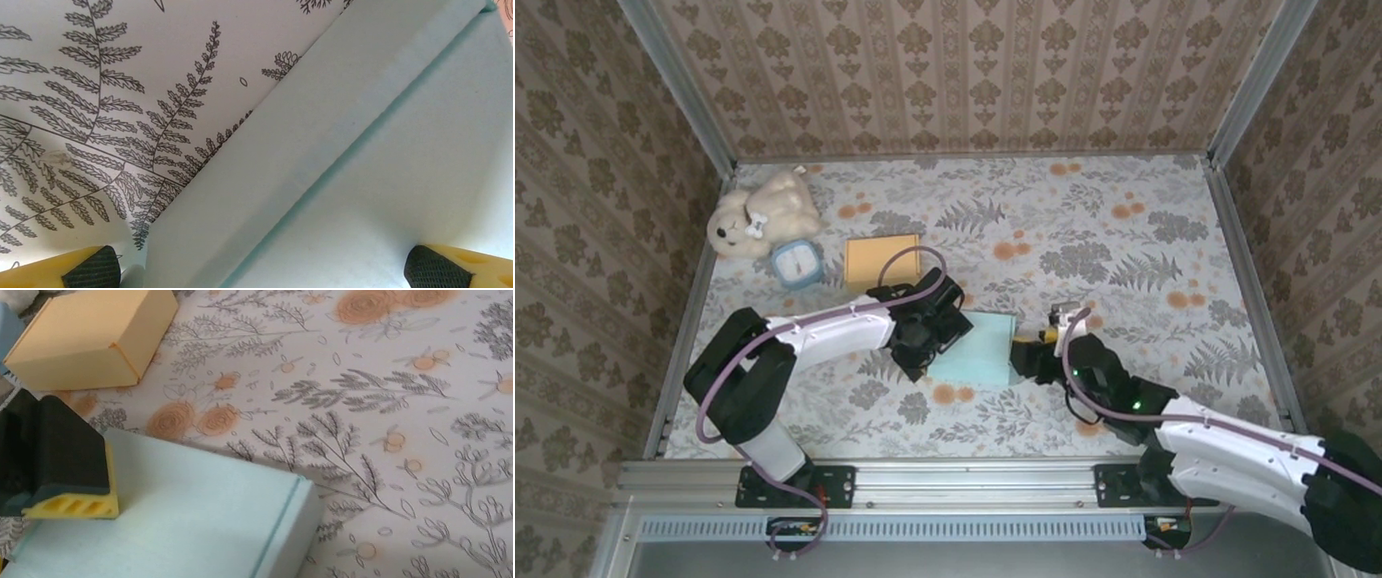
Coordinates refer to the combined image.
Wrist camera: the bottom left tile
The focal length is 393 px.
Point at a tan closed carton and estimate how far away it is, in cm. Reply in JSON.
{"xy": [94, 333], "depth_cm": 34.2}
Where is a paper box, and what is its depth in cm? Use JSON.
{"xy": [190, 564], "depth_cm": 18.1}
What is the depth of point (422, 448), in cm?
21.4
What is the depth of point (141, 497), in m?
0.22
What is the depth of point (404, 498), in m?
0.20
